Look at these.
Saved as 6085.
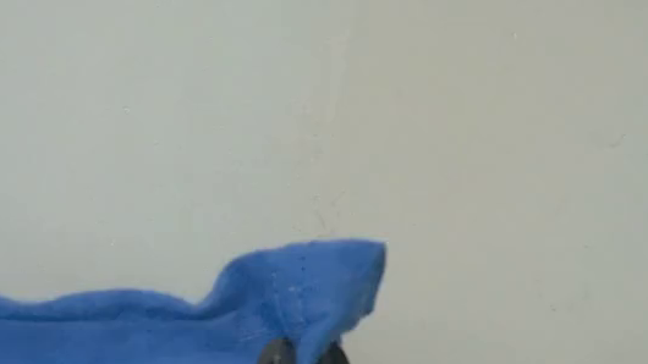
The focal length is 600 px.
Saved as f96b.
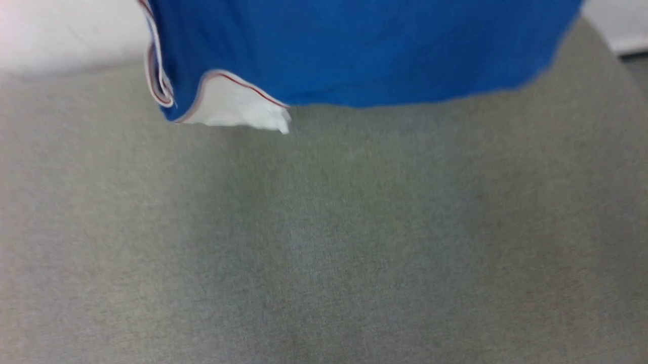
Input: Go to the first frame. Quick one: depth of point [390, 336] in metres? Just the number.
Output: 0.372
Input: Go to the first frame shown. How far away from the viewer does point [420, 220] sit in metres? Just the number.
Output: 0.350
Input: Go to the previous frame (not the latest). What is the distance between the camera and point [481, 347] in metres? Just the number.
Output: 0.385
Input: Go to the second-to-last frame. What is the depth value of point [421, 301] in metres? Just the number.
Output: 0.369
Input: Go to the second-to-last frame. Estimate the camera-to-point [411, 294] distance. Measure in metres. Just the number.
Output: 0.367
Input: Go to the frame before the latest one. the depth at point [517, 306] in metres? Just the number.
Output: 0.379
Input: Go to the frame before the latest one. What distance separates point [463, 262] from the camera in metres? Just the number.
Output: 0.364
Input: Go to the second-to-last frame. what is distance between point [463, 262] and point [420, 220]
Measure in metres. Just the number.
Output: 0.041
